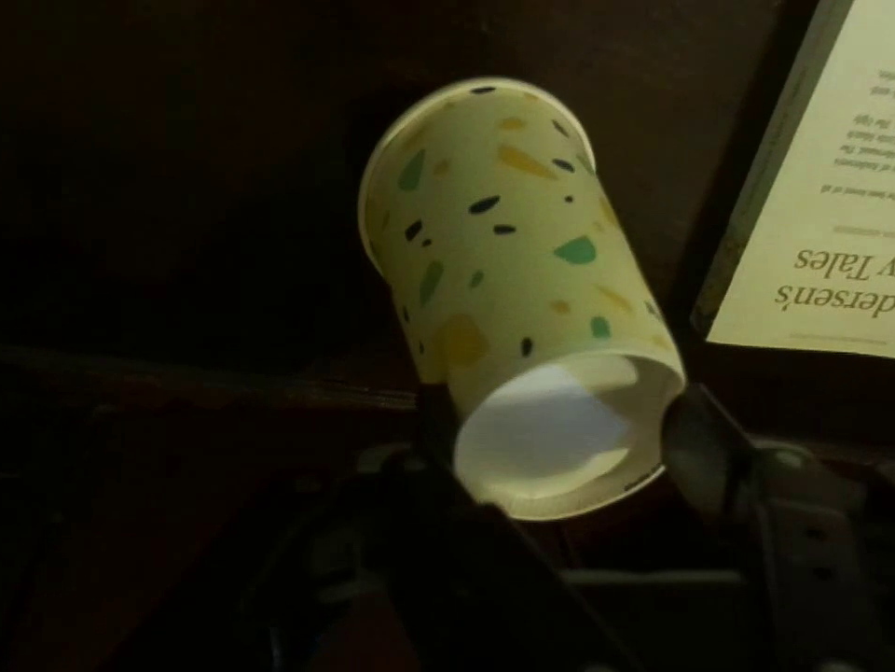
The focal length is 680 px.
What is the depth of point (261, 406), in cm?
29.9
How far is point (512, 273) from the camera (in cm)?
16.3
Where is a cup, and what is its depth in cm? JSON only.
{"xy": [490, 230], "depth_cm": 17.3}
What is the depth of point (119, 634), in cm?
20.8
